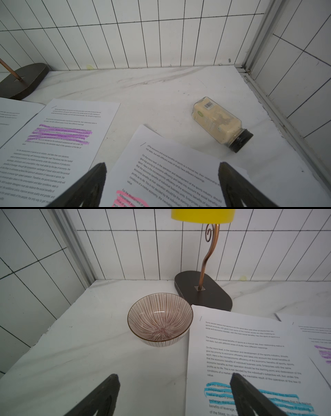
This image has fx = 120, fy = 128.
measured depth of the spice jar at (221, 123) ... 21 centimeters.
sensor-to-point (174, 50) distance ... 42 centimeters.
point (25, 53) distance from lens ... 46 centimeters.
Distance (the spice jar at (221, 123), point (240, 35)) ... 33 centimeters.
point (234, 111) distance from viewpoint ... 27 centimeters.
